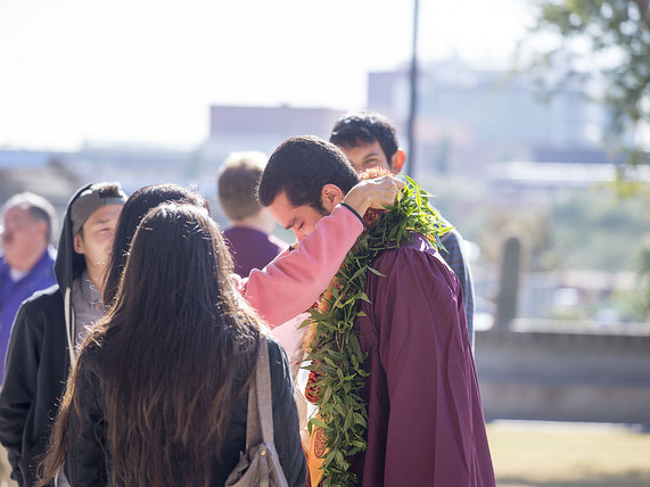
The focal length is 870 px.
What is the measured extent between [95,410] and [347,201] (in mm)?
1113

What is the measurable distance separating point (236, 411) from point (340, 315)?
75 cm

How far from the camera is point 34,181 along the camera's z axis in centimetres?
1474

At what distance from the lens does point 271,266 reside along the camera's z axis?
299 cm

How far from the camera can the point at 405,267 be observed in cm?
292

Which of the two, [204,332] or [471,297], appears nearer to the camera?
[204,332]

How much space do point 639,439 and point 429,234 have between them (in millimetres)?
10551

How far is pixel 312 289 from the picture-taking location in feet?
9.67

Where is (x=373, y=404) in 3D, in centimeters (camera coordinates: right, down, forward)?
(17, 55, 295)

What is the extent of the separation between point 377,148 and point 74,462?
2.22 m

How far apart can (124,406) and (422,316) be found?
1003 millimetres

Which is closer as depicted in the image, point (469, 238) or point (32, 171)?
point (32, 171)

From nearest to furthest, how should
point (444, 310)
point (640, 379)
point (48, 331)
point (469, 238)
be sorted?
point (444, 310)
point (48, 331)
point (640, 379)
point (469, 238)

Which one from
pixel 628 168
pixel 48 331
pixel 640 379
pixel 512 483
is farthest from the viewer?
pixel 640 379

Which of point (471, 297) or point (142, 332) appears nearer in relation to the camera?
point (142, 332)

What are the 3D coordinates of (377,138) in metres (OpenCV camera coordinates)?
(0.25, -0.51, 4.19)

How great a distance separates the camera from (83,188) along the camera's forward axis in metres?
3.75

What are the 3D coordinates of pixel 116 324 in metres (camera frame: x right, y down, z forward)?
(-0.58, 0.23, 2.44)

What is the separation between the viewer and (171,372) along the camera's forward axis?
7.69 feet

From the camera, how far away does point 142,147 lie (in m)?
76.2

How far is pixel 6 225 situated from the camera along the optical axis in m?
6.00

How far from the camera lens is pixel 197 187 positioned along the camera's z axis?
11.0 feet

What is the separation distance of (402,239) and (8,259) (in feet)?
12.4
